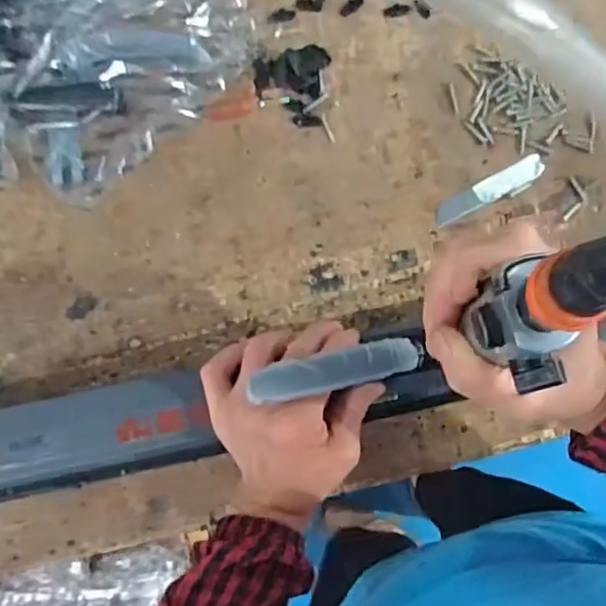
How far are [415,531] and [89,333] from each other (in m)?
0.885

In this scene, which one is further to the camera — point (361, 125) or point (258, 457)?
point (361, 125)

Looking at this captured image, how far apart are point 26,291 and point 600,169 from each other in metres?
0.493

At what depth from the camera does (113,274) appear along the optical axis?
0.567m

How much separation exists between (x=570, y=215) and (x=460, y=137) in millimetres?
116

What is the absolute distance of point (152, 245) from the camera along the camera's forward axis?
56.8cm

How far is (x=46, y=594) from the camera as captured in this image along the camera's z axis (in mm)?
1144

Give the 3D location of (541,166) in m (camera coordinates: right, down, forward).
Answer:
(0.205, -0.117, 0.540)

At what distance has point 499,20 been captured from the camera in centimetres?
55.4

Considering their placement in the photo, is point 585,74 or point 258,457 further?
point 585,74

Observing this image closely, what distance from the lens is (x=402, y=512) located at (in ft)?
4.110

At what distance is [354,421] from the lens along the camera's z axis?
45.6cm

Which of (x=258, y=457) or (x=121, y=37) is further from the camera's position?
(x=121, y=37)

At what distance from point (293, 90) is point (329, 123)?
1.60 inches

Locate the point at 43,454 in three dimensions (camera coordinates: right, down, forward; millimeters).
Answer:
(-186, 113, 496)

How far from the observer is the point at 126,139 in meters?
0.572

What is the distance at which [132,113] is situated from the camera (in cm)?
56.8

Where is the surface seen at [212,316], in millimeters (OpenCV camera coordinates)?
(-72, 13, 556)

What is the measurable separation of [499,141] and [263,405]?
307 millimetres

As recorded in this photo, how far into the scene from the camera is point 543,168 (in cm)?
54.0

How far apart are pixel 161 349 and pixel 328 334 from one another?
16.8cm
